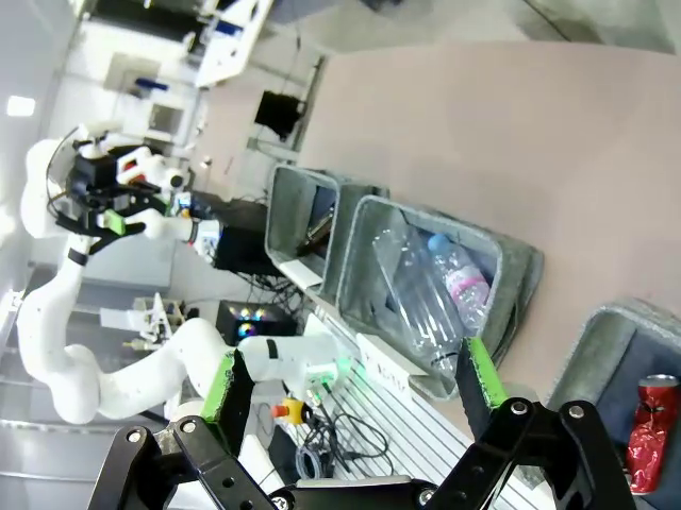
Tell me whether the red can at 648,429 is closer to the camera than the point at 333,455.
Yes.
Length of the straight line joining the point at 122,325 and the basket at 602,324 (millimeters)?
approx 3120 millimeters
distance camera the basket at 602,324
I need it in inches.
The basket at 602,324 sits about 13.3 inches away.
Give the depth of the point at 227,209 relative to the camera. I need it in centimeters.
Depth: 207.3 centimeters.
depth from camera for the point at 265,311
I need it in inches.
108.8 inches.
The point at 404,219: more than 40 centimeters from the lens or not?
Yes.
